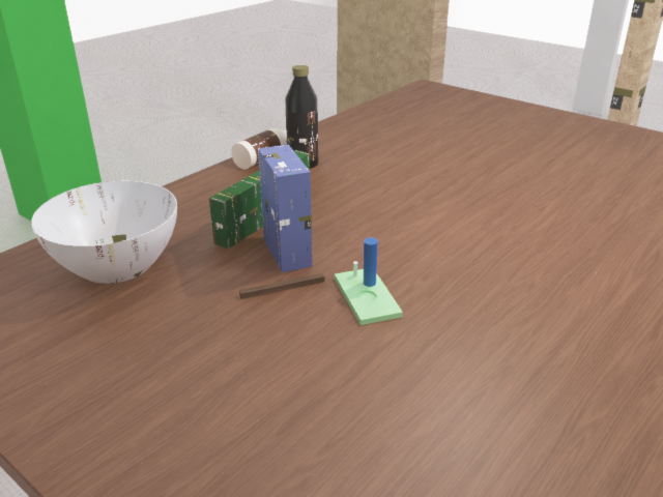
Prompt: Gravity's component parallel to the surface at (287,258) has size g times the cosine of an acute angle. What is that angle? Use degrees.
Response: 0 degrees

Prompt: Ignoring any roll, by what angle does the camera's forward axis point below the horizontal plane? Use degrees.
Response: 31 degrees

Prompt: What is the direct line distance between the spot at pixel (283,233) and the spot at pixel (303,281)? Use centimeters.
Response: 7 centimeters

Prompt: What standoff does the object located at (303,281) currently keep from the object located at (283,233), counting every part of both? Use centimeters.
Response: 3 centimeters

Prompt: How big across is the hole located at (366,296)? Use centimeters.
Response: 3 centimeters

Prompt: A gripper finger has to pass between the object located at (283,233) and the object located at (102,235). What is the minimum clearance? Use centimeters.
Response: 13 centimeters

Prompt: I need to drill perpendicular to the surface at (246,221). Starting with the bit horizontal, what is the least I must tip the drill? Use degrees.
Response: 0 degrees

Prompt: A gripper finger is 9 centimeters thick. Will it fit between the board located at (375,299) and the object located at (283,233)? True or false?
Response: false

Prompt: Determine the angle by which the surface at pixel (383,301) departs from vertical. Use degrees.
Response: 90 degrees

